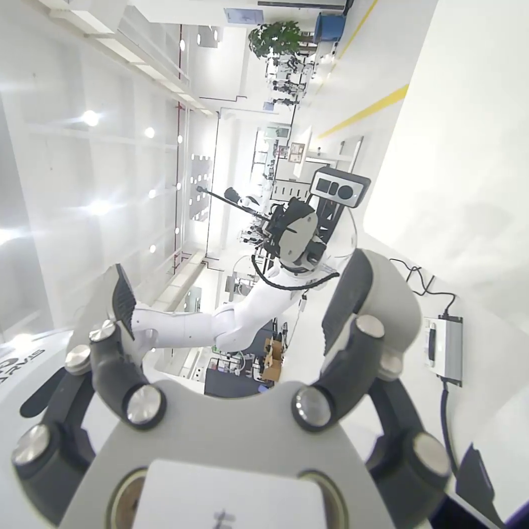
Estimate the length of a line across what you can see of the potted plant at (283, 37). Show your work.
Actual span ≈ 103.8 cm
Opposite edges: (249, 41), (302, 36)
Span in pixels = √((302 - 249)² + (41 - 36)²) = 53 px
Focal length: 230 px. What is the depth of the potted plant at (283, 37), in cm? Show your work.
Distance = focal length · actual span / span in pixels = 230 · 103.8 / 53 = 450.5 cm
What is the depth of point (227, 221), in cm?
776.2
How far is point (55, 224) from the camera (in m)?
4.59
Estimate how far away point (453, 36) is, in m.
0.41
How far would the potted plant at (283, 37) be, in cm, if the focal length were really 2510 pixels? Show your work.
Distance = focal length · actual span / span in pixels = 2510 · 103.8 / 53 = 4915.8 cm
